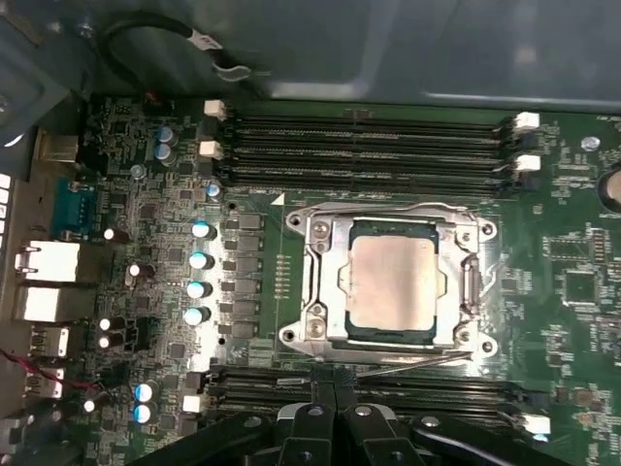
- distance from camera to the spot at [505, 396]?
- Approximately 6.9 inches
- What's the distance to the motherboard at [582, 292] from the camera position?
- Approximately 7.3 inches
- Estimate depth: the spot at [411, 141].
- Approximately 7.6 inches
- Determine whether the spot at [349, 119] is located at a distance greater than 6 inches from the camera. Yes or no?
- Yes
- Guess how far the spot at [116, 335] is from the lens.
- Approximately 7.1 inches
